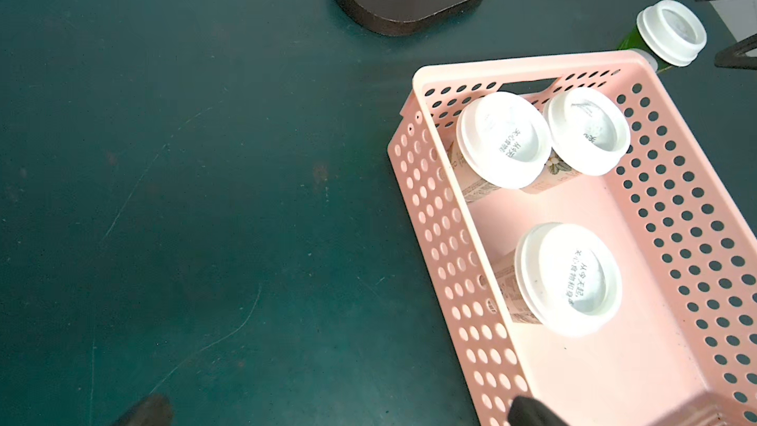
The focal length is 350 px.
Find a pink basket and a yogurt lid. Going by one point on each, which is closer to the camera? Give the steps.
Pink basket: at (704, 389), depth ~ 31.7 cm
Yogurt lid: at (589, 127), depth ~ 28.4 cm
Compare the depths: 28.4 < 31.7
Closer to the camera: yogurt lid
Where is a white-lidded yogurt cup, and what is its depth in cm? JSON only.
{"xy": [557, 275], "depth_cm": 23.4}
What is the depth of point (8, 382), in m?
0.208
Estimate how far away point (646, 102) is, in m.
0.335
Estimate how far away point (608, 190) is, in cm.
36.7
